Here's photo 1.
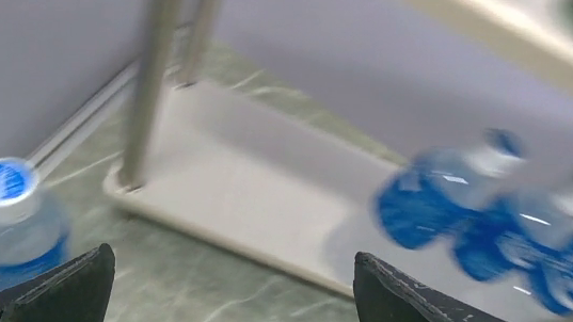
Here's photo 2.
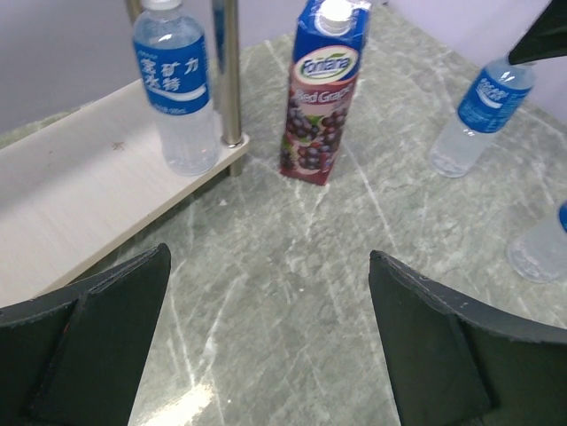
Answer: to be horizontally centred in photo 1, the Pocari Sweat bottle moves left.
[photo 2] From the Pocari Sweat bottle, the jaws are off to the right as seen in the photo.
